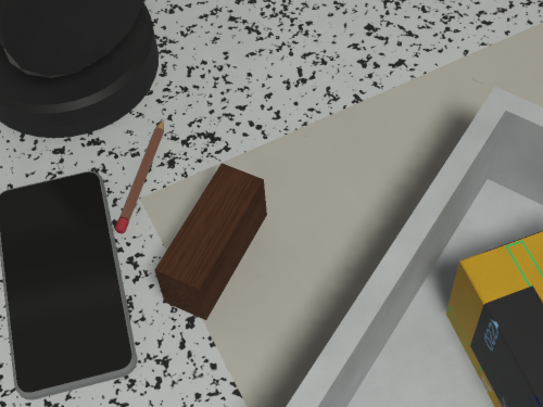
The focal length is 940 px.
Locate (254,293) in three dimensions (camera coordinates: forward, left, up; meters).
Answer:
(0.570, 0.010, -0.055)

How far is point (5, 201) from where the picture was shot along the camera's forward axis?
0.60 m

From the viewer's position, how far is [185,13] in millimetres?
697

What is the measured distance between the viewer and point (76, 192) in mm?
606

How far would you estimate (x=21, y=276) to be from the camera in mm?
575

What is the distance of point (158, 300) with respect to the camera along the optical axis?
57.1 cm

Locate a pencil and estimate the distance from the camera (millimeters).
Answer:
(139, 179), 611 millimeters

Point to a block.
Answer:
(212, 241)

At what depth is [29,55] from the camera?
56.4 cm

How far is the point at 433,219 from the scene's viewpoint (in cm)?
50.5

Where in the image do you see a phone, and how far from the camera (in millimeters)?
(63, 287), 570 millimeters

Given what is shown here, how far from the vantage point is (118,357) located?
1.783ft
